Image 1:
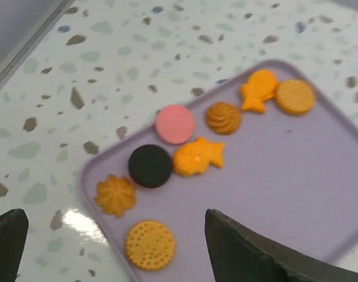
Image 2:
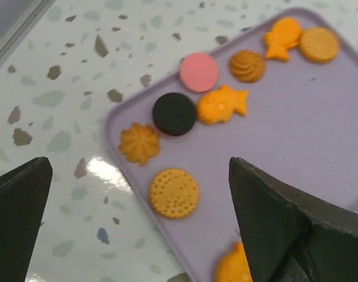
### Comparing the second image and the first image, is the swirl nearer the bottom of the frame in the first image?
yes

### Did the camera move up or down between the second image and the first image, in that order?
up

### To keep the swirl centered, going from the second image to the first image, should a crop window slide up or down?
down

